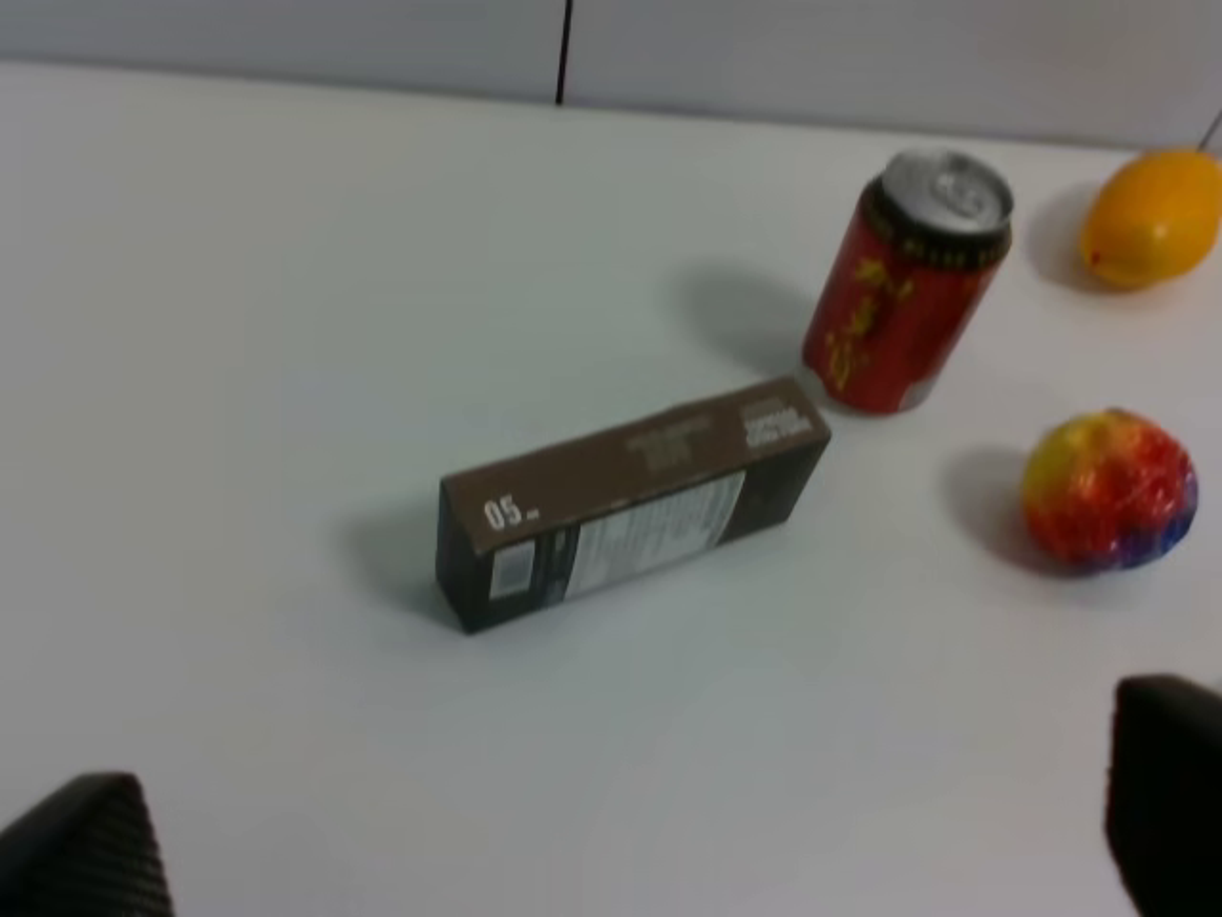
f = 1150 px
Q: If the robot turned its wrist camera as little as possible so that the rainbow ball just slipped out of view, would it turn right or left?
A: left
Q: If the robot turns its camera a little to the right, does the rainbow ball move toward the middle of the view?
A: yes
